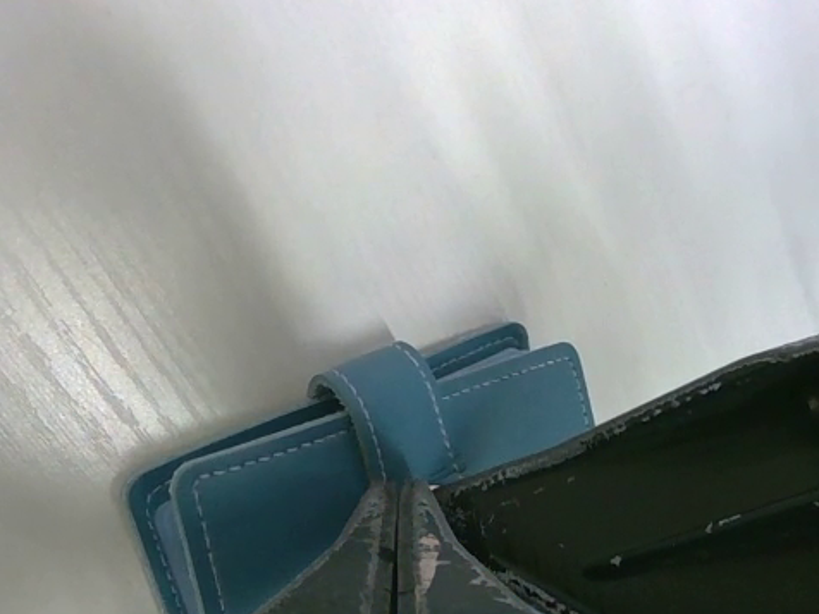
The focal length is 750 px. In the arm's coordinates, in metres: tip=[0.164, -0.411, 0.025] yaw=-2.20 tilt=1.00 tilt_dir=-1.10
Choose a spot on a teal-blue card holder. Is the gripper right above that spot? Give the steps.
Teal-blue card holder: pixel (260, 506)
Spot straight below the gripper: (348, 486)
Gap right in the image ≈ -0.029 m
Gap up in the image ≈ 0.001 m
Image right, in the arm's axes = (cos(yaw), sin(yaw)) = (cos(-2.20), sin(-2.20)) = (-0.589, -0.808)
Image up, in the arm's axes = (-sin(yaw), cos(yaw)) = (0.808, -0.589)
Move = gap right × image right + gap up × image up = -0.029 × (-0.589, -0.808) + 0.001 × (0.808, -0.589) = (0.018, 0.023) m
Goal = tip + move = (0.164, -0.411) + (0.018, 0.023) = (0.182, -0.388) m
Length of the move = √(0.018² + 0.023²) = 0.029 m
Lined up (within 0.02 m)? 0.029 ≥ 0.02, so no
